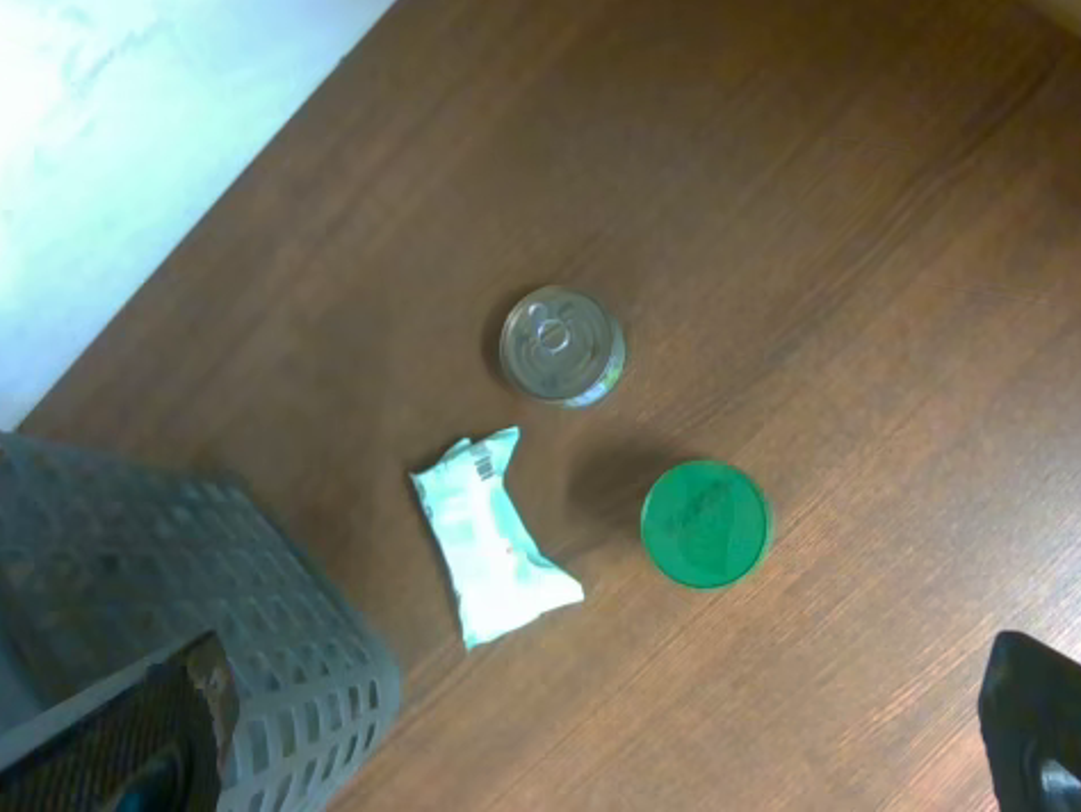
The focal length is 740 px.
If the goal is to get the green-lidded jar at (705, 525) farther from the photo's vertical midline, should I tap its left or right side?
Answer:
left
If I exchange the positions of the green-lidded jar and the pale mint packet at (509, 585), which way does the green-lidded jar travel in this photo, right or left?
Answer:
left
